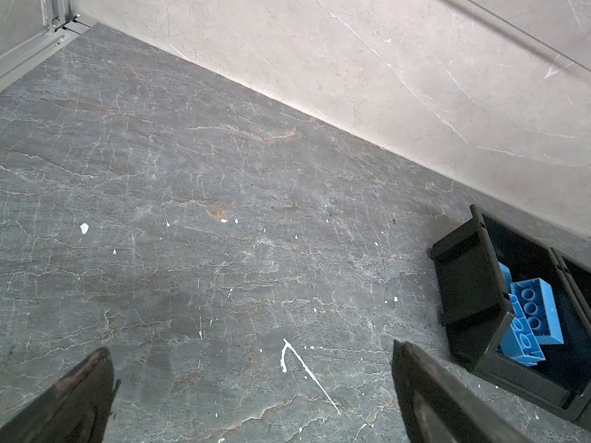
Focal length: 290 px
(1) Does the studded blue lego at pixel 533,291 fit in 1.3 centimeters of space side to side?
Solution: No
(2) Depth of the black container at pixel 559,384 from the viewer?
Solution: 28.5 centimeters from the camera.
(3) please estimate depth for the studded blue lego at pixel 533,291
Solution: Close to 32.9 centimeters.
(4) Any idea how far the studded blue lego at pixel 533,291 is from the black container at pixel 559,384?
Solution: approx 8.8 centimeters
